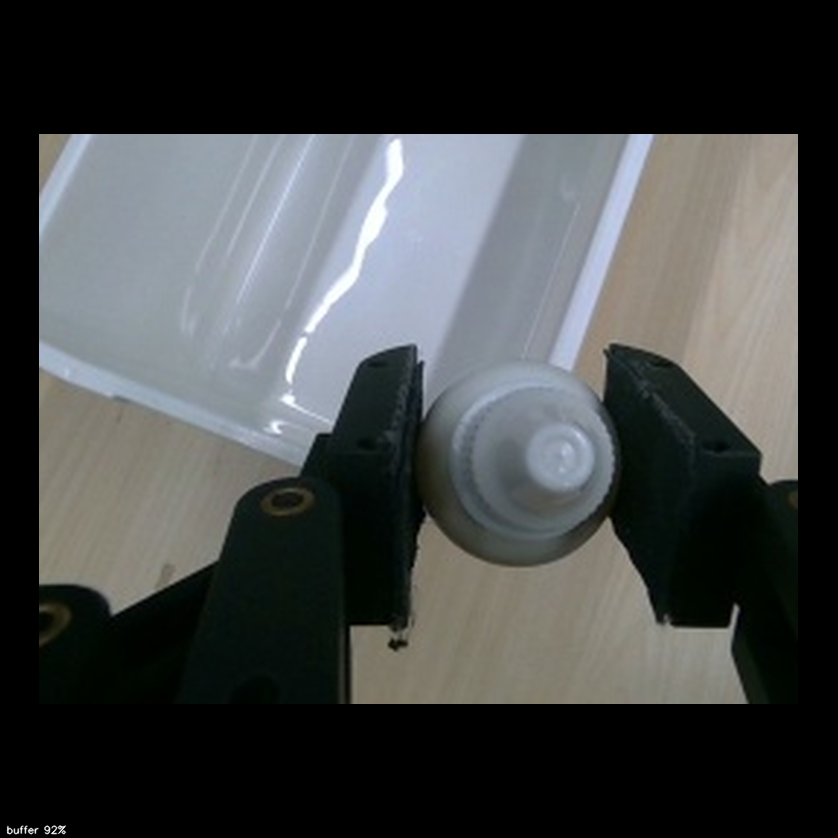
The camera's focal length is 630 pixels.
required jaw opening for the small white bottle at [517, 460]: 0.028 meters.
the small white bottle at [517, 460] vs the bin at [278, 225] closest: The small white bottle.
